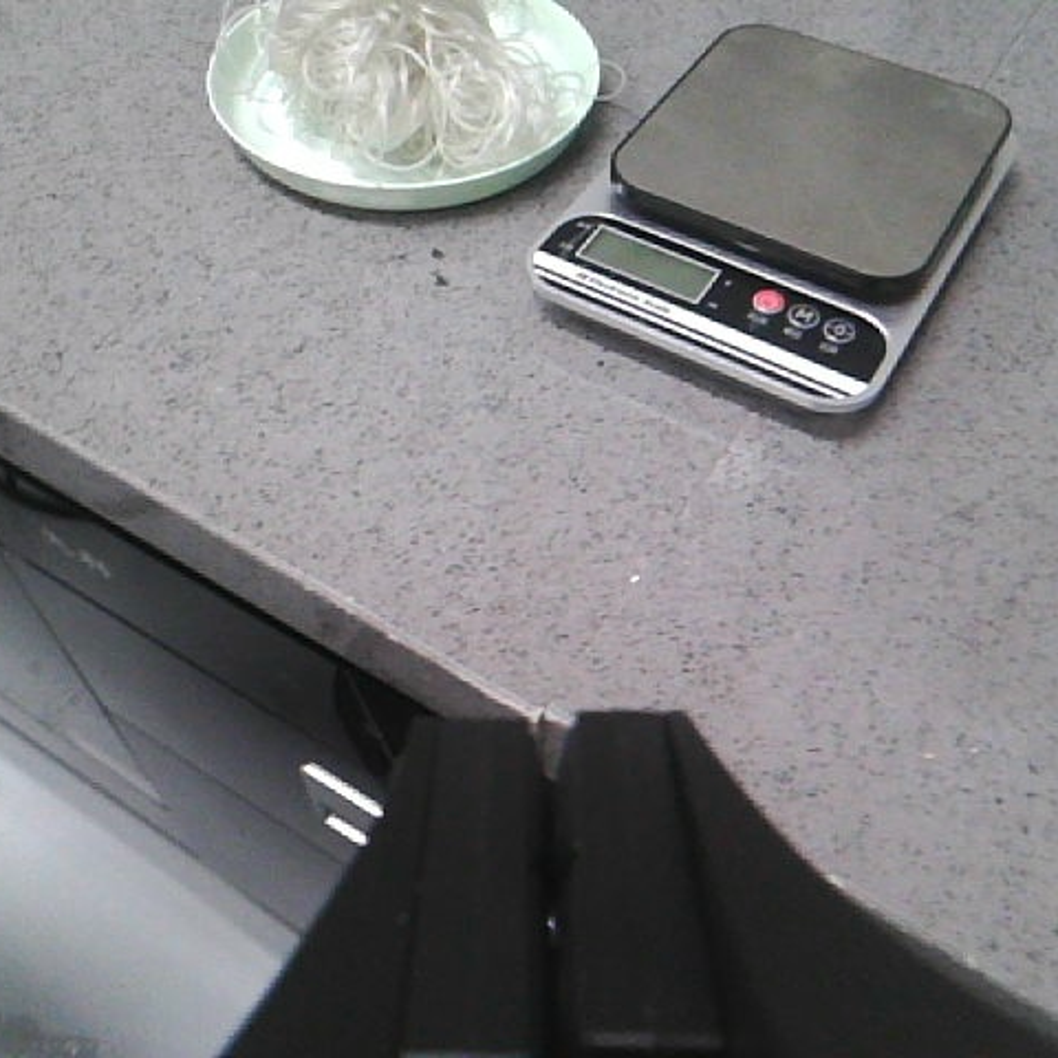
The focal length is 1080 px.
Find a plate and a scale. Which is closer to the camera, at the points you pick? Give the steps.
Plate: pixel (252, 111), depth ~ 50.6 cm
Scale: pixel (776, 232), depth ~ 42.2 cm
Depths: 42.2 < 50.6
Closer: scale
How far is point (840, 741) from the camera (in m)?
0.33
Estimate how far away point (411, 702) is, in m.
0.41
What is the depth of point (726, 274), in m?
0.42
